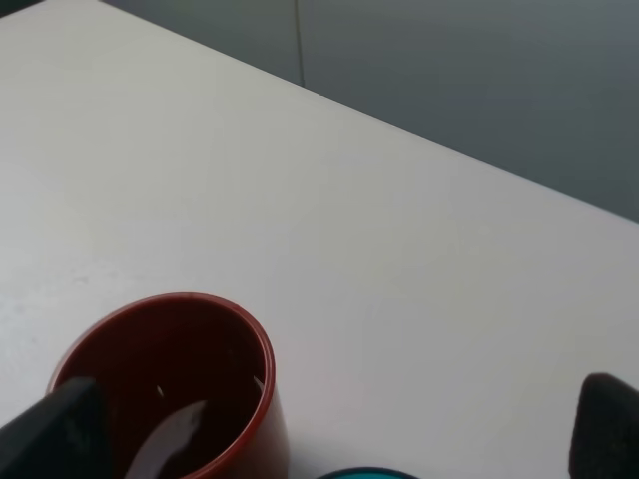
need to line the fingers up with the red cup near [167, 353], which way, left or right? Left.
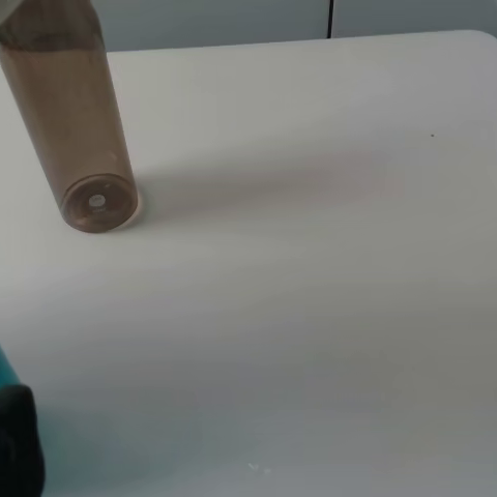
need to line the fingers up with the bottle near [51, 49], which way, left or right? Left.
